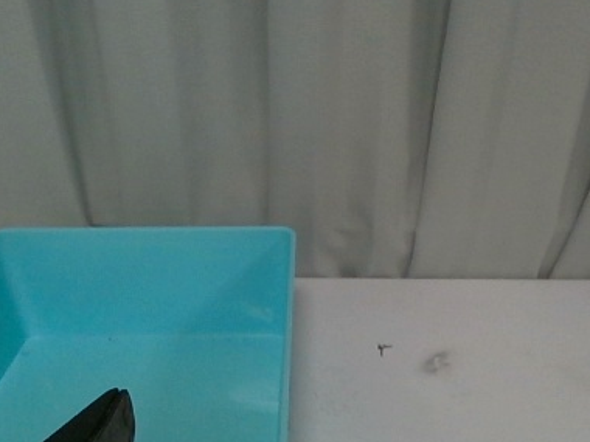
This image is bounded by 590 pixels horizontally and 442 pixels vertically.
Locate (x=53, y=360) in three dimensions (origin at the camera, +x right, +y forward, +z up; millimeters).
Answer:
(-197, 504, -114)

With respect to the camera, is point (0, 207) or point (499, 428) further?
point (0, 207)

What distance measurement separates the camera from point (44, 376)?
0.488 m

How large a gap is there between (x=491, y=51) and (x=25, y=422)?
425 mm

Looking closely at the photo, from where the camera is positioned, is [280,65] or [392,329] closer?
[280,65]

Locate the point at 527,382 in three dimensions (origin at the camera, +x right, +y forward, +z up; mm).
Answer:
(183, 474, -127)

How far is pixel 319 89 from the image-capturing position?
465 mm

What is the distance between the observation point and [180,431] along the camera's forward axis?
42.8 cm

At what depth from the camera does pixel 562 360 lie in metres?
0.499

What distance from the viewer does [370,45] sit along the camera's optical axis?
0.448 m

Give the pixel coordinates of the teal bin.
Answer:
(283, 349)

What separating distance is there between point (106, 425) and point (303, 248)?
0.460 m

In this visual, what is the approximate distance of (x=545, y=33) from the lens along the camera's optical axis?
435 mm

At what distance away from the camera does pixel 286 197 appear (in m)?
0.517

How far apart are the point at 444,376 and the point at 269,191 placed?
0.675 ft

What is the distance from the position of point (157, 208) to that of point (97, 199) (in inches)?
2.10

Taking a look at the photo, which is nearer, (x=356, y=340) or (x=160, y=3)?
(x=160, y=3)

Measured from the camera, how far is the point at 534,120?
0.471 meters
